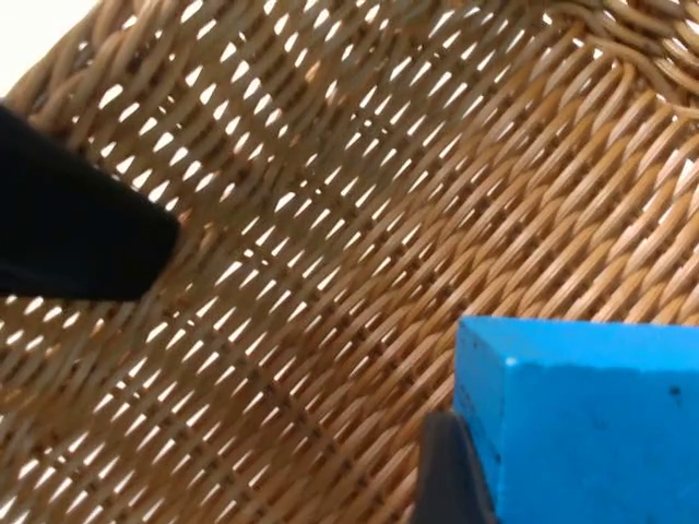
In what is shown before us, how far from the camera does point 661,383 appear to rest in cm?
8.4

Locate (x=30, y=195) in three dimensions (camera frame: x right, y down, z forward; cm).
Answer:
(-6.0, -1.6, 12.6)

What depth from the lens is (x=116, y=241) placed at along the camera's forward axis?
0.472ft

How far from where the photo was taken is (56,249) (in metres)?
0.134

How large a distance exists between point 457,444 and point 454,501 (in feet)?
0.054

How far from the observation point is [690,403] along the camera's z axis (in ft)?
0.275

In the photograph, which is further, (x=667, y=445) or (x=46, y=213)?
(x=46, y=213)

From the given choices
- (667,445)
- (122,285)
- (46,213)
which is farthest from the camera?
(122,285)

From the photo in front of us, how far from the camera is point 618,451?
0.083 m

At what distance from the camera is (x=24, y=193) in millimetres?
125

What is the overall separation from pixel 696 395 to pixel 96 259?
114mm

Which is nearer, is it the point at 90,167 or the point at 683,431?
the point at 683,431

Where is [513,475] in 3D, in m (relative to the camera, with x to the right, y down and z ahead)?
(0.021, 0.024, 0.083)

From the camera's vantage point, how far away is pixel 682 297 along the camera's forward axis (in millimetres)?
185

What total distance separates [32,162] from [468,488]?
0.096m

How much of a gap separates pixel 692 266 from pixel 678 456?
118 mm

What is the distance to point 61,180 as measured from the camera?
0.130m

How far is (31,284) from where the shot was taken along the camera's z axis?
0.133 meters

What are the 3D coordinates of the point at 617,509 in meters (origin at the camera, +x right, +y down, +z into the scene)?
(0.033, 0.028, 0.084)

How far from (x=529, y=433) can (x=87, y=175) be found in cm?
9.9

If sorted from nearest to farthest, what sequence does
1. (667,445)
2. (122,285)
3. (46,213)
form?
(667,445), (46,213), (122,285)

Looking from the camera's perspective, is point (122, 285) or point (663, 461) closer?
point (663, 461)
